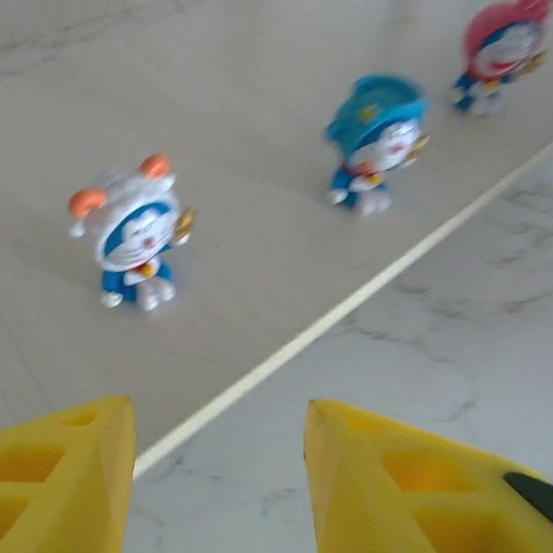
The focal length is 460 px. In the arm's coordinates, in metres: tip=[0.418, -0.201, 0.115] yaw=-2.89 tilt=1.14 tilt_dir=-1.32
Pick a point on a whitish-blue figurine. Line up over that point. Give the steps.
Whitish-blue figurine: at (134, 238)
Where the gripper would land: (222, 509)
Gap right in the picture ~ -0.025 m
Gap up in the picture ~ 0.052 m
Picture right, in the arm's axes = (cos(yaw), sin(yaw)) = (cos(-2.89), sin(-2.89)) = (-0.969, -0.249)
Picture up, in the arm's axes = (-sin(yaw), cos(yaw)) = (0.249, -0.969)
Move = gap right * picture right + gap up * picture up = -0.025 * (-0.969, -0.249) + 0.052 * (0.249, -0.969) = (0.037, -0.044) m
Goal = tip + move = (0.418, -0.201) + (0.037, -0.044) = (0.455, -0.245) m
Length of the move = sqrt(0.037**2 + (-0.044)**2) = 0.057 m
Lined up already (within 0.02 m)? 0.057 >= 0.02, so no
